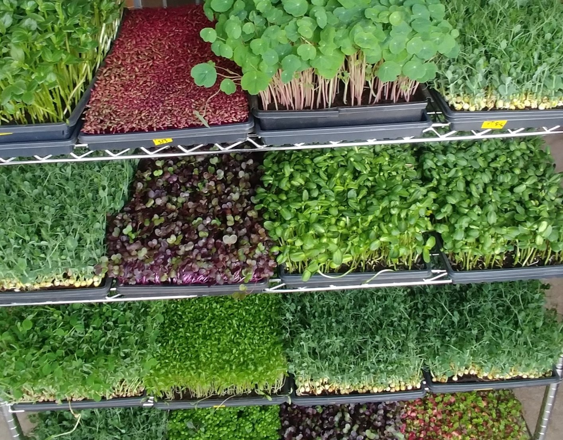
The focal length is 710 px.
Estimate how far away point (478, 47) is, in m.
1.24
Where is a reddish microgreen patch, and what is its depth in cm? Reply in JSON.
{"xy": [160, 77], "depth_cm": 123.7}
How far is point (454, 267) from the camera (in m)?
1.34
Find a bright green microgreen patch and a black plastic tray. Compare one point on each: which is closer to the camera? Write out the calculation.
Bright green microgreen patch: at (345, 209), depth ≈ 128.6 cm
Black plastic tray: at (169, 137), depth ≈ 115.6 cm
Compare the depths: 115.6 < 128.6
Closer to the camera: black plastic tray
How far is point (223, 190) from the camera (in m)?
1.37
